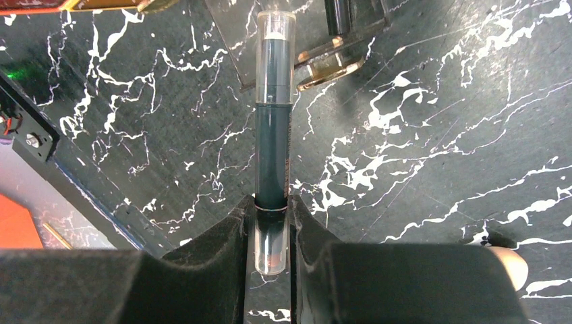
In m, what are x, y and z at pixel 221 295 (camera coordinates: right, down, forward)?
(-0.013, 0.026, 0.057)

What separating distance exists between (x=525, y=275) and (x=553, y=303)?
5.8cm

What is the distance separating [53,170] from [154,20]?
0.310 meters

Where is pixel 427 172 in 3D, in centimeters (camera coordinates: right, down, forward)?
(10.4, 0.5, 21.5)

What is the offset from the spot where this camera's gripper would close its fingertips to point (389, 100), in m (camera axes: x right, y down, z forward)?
(0.079, -0.062, 0.051)

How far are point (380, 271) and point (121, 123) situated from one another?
34.1cm

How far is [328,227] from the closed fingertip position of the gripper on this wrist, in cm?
14.1

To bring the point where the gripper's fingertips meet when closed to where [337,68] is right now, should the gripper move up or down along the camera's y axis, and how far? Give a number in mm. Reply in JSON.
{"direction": "up", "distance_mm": 81}

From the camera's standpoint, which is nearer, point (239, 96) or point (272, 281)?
point (239, 96)

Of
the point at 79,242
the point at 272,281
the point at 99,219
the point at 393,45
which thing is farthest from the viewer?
the point at 79,242

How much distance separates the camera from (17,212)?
0.500m

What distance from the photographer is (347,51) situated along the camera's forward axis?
0.194 m

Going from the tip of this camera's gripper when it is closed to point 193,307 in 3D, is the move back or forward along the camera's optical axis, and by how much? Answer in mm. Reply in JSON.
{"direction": "back", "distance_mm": 99}

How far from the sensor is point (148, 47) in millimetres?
252

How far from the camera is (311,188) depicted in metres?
0.261

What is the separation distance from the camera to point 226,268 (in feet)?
0.201

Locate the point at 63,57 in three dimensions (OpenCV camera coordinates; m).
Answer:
(-0.228, -0.110, 0.296)

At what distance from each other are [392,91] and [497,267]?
0.585 ft

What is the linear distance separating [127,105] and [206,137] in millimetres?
94

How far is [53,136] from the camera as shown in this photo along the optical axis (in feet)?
1.202

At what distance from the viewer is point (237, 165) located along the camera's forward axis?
27.9cm

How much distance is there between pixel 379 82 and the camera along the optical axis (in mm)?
197

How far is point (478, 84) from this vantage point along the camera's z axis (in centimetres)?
17.7

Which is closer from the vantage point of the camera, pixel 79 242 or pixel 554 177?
pixel 554 177

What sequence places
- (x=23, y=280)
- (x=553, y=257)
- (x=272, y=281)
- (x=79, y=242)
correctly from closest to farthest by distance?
(x=23, y=280)
(x=553, y=257)
(x=272, y=281)
(x=79, y=242)

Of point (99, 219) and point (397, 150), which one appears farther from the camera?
point (99, 219)

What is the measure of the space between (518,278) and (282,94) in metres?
0.212
